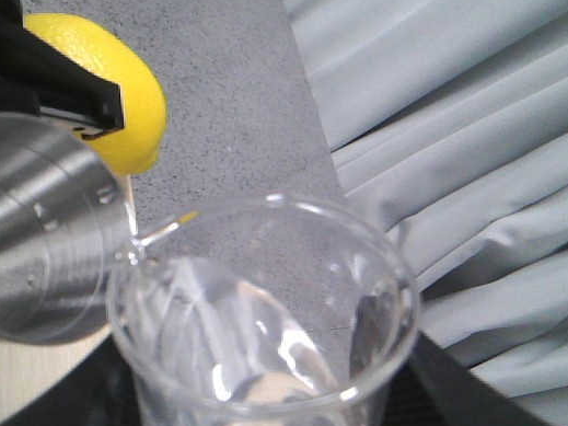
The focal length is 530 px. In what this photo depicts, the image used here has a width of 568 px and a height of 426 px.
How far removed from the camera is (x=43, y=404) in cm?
7.5

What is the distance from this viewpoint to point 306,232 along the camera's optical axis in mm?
117

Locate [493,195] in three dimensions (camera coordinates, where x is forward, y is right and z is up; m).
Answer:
(0.492, 0.188, 0.016)

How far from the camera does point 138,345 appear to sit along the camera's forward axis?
9.3 centimetres

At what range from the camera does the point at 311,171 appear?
553 millimetres

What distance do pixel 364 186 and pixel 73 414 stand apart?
523 mm

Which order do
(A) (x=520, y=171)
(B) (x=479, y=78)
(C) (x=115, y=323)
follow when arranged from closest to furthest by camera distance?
(C) (x=115, y=323) < (A) (x=520, y=171) < (B) (x=479, y=78)

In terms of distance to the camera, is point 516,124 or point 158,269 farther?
point 516,124

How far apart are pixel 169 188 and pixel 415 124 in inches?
12.30

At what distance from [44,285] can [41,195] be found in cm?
1.9

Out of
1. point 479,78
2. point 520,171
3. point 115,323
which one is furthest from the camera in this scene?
point 479,78

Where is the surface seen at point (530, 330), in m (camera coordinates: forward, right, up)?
(0.472, 0.209, -0.099)

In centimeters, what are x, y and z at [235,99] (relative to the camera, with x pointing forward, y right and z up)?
(48.4, -4.4, 10.4)

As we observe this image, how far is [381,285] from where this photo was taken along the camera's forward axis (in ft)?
0.39

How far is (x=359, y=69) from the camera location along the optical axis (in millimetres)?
610

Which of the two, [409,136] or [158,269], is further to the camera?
[409,136]

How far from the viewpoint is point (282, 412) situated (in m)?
0.08

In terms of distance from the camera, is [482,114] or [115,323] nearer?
[115,323]

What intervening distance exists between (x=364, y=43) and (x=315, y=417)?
580 mm

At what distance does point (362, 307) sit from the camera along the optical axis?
117 mm

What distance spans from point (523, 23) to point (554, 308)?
269 millimetres

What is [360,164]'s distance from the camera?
593 millimetres
